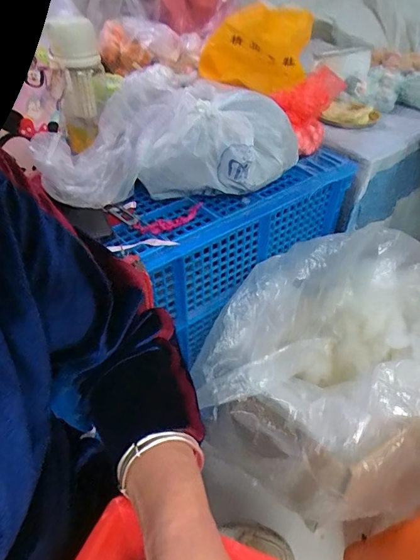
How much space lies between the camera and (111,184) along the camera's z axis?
1.812 ft

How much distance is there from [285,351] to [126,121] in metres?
0.43

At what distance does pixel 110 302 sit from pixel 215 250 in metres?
0.27

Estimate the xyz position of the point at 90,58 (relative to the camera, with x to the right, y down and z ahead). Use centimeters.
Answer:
(-17.6, -32.4, 57.3)

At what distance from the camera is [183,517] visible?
24.1 centimetres

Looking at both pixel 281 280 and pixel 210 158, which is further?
pixel 281 280

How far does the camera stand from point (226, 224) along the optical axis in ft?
1.89

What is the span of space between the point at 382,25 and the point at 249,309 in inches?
38.69

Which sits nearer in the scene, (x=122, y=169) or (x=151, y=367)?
(x=151, y=367)

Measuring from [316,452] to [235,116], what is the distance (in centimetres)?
47.7

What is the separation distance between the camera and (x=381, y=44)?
1.17 meters

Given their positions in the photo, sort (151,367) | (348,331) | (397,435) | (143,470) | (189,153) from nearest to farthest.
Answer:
(143,470) → (151,367) → (189,153) → (397,435) → (348,331)

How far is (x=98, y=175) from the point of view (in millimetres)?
513

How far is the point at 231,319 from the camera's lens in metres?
0.61

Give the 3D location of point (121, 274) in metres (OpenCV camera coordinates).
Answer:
(-0.083, -0.005, 0.363)

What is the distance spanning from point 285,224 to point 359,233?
0.525ft

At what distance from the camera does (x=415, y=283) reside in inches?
26.99

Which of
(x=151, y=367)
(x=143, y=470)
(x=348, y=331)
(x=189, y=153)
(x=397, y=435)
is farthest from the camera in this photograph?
(x=348, y=331)

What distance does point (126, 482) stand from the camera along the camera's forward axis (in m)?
0.29

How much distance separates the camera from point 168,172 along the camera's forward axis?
0.54m

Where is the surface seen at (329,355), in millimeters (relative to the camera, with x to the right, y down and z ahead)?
(227, 143, 739)

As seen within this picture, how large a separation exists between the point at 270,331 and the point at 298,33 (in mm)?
516

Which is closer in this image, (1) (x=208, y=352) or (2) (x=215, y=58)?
(1) (x=208, y=352)
